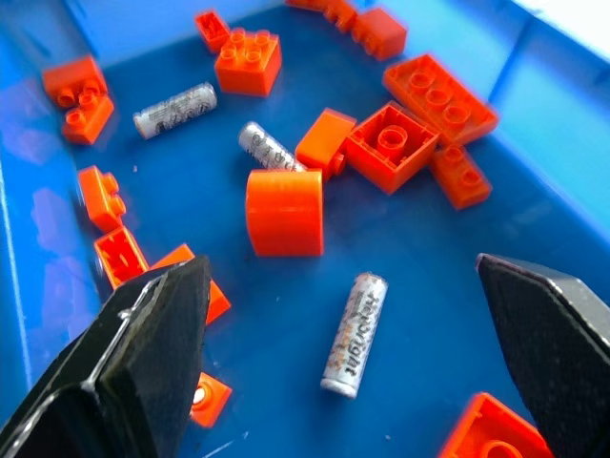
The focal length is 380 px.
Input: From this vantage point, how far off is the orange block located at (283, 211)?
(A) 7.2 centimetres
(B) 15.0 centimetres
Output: B
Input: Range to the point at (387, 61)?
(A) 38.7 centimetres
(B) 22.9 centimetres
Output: B
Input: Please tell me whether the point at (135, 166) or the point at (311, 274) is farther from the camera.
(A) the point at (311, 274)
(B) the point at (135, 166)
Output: B
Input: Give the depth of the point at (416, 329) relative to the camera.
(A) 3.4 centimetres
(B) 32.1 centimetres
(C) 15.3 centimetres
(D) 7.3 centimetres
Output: C
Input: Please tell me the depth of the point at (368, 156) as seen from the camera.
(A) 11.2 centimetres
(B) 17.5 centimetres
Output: B
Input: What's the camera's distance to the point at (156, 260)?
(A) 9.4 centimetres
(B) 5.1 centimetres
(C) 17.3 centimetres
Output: C
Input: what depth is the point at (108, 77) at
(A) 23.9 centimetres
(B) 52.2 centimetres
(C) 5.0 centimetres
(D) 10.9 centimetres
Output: A
